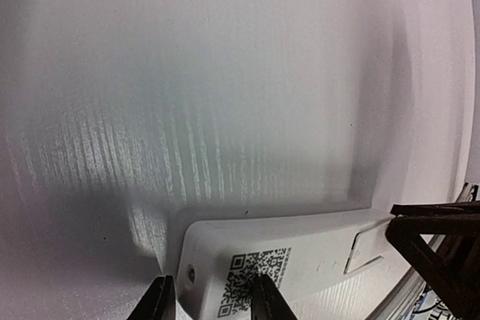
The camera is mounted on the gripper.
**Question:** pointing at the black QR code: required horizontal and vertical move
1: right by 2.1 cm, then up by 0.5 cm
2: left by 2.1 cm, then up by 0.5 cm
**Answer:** 1

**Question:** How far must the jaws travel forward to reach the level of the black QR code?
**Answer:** 0.8 cm.

